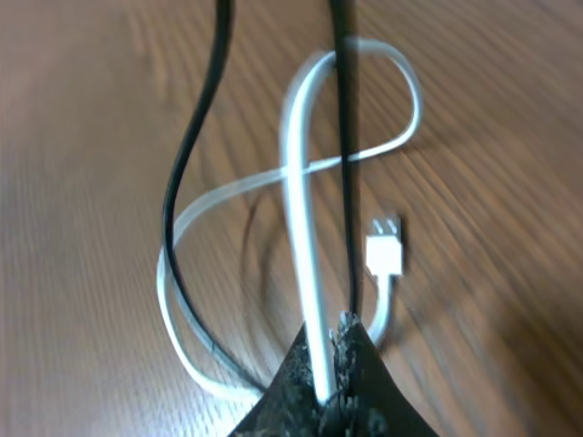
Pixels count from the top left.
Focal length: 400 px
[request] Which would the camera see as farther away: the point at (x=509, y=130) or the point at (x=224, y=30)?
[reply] The point at (x=224, y=30).
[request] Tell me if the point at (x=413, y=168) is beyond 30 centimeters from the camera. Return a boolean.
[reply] False
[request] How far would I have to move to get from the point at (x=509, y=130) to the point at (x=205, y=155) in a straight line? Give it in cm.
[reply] ~16.7 centimeters.
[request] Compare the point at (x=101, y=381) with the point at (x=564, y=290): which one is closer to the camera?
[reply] The point at (x=564, y=290).
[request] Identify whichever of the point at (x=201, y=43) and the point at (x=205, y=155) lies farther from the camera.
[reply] The point at (x=201, y=43).
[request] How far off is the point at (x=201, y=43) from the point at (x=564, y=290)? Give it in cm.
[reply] ~27.2 centimeters.
